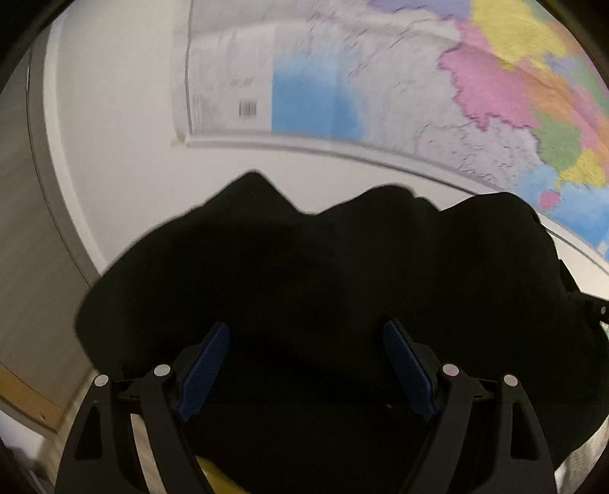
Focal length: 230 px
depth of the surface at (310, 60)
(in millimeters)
Close to 189 millimeters.
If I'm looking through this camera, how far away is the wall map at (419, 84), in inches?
It's about 6.6 inches away.
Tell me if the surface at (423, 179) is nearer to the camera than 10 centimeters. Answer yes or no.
No
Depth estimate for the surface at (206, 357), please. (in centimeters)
About 8.2 centimeters.
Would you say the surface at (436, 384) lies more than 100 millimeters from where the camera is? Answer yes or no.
No
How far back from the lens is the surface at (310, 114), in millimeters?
Somewhere near 235 millimeters.
